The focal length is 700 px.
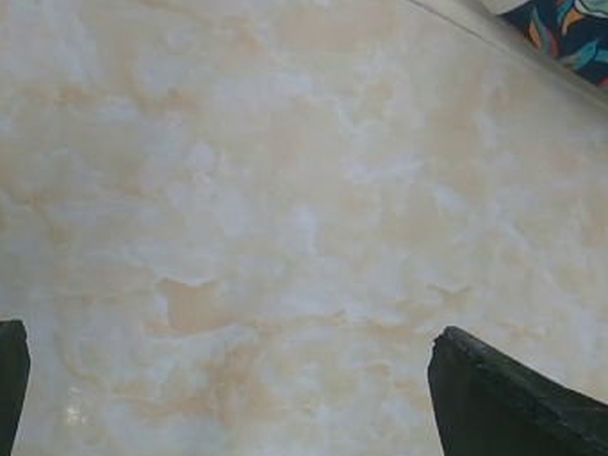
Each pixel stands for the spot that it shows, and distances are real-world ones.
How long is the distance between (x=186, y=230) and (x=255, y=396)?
91mm

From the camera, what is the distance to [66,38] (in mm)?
354

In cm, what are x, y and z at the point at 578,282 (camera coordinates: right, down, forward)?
(16.2, 3.3, 43.4)

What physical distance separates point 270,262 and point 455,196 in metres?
0.12

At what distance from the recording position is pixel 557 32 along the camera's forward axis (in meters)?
0.41

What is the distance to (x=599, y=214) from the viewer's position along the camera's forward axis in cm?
45.2

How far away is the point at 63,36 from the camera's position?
13.92 inches

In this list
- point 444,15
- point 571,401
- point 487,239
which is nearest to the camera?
point 571,401

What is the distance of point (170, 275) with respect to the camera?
0.34m

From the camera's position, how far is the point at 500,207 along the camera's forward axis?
1.399 ft

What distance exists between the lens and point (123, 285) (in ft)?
1.10

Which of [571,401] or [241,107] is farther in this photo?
[241,107]

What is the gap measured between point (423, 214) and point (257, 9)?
0.15 metres

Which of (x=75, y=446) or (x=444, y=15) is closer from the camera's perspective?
(x=75, y=446)

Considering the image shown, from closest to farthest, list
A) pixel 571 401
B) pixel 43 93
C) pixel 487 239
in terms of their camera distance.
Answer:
pixel 571 401 → pixel 43 93 → pixel 487 239

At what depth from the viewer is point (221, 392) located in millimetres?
339

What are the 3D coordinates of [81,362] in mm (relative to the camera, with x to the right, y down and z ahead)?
(-105, 64, 318)

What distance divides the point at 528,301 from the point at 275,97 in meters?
0.19

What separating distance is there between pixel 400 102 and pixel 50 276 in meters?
0.22

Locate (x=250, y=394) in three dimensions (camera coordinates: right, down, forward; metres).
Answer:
(-0.027, 0.083, 0.344)

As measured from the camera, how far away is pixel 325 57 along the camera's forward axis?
0.41 m

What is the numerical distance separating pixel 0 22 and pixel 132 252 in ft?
0.45

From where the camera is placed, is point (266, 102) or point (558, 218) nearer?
point (266, 102)
